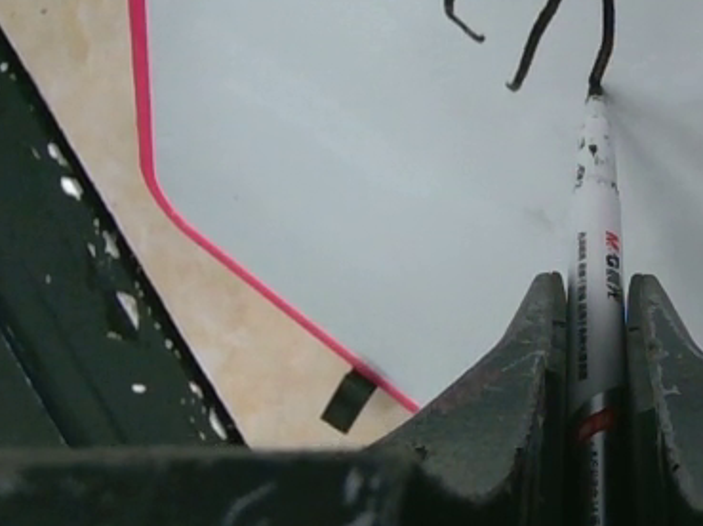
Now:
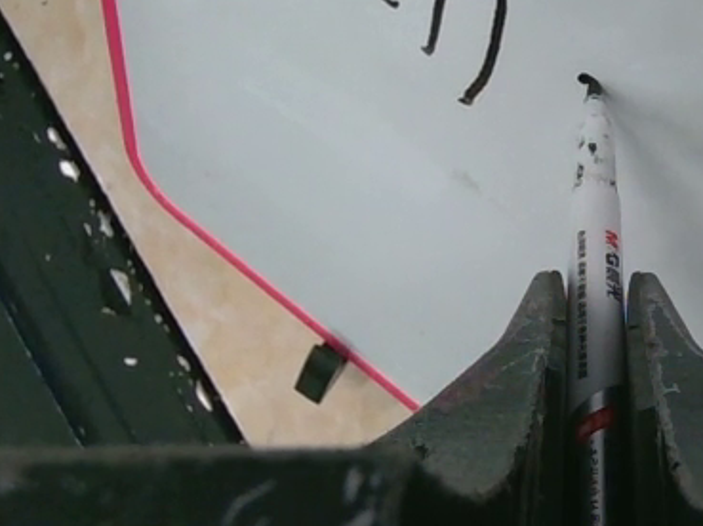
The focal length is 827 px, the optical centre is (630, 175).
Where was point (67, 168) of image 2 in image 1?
[69, 186]
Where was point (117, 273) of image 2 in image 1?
[123, 296]
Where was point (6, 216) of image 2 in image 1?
[3, 236]
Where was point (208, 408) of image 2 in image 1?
[222, 436]
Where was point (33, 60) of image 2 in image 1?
[31, 71]
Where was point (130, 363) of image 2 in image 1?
[138, 390]
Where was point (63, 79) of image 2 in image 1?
[64, 91]
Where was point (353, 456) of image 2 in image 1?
on the gripper
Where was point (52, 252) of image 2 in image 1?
[53, 274]
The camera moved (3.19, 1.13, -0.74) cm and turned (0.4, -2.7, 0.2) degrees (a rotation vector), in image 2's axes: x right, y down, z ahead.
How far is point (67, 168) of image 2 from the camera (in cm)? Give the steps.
Match in image 1: (69, 186)
Lens distortion: too large to triangulate
Depth by eye ~ 38.7 cm
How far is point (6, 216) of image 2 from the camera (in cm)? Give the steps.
Match in image 1: (3, 236)
Lens distortion: too large to triangulate
Depth by eye ~ 38.8 cm
